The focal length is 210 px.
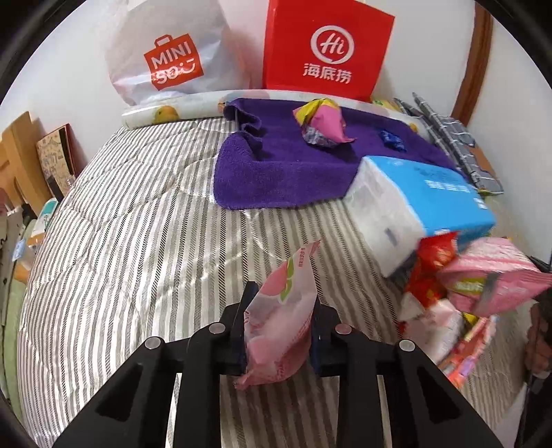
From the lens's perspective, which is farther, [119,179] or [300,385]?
[119,179]

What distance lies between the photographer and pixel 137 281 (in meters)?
0.122

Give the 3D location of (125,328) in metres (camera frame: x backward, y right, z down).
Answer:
(-0.100, -0.099, 0.060)

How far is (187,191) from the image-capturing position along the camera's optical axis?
188 mm

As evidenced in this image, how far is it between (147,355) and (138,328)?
0.064 metres

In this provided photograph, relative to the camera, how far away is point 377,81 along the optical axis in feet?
1.403

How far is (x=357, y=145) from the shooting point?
0.282m

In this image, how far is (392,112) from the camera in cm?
35.0

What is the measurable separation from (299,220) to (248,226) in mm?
43

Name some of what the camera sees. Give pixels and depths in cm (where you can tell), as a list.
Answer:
- striped quilt (138, 241): 14.2 cm
- white MINISO bag (166, 55)
- pink peach-print snack packet (279, 331): 8.3 cm
- purple towel (286, 172): 16.0 cm

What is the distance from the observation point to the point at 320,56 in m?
0.286

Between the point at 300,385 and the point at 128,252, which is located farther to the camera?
the point at 128,252

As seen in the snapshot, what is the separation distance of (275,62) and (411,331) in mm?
430

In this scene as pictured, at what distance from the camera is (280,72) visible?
1.016ft

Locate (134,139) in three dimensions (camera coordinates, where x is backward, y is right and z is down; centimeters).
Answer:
(-25.1, -23.0, -15.1)

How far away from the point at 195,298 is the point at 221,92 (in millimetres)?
316

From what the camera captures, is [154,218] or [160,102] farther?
[160,102]

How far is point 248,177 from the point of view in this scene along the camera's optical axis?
160 mm
